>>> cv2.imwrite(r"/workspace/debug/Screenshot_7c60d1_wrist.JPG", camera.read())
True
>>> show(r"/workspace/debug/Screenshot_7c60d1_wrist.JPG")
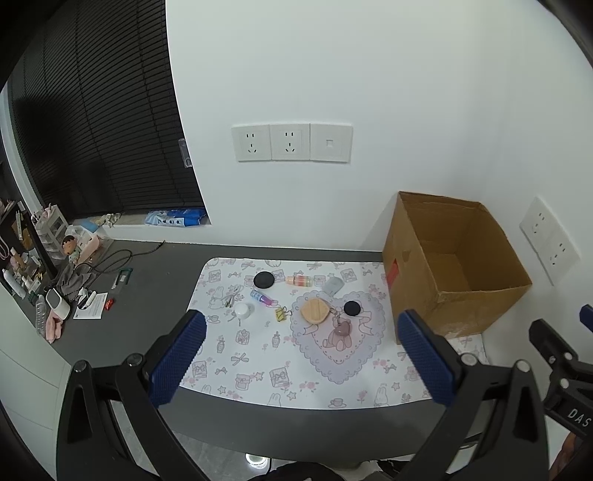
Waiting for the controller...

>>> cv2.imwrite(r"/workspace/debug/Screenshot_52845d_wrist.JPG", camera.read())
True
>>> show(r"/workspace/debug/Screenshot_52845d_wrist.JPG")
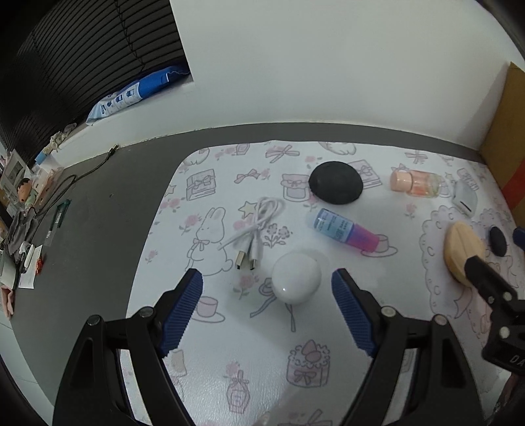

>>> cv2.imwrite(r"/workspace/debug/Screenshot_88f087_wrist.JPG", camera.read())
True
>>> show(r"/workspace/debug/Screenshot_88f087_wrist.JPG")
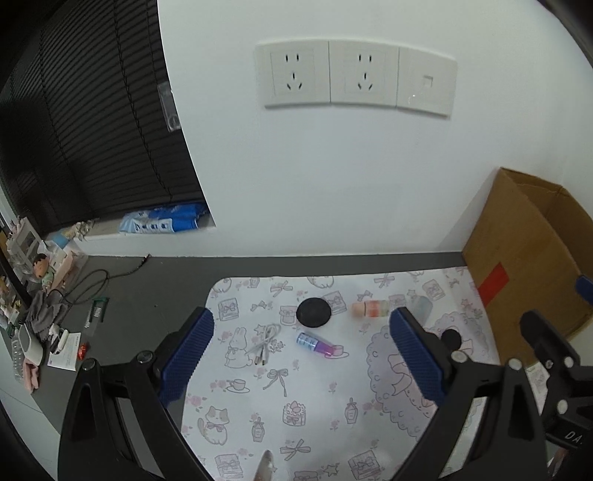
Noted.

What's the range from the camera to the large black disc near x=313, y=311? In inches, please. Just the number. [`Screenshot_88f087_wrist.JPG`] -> 13.6
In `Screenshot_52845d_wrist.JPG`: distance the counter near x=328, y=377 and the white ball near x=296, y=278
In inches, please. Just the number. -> 3.2
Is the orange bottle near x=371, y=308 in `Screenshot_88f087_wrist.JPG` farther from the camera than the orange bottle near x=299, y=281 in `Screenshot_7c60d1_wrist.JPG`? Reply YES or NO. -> NO.
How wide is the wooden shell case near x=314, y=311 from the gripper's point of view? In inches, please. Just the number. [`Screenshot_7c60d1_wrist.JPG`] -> 2.6
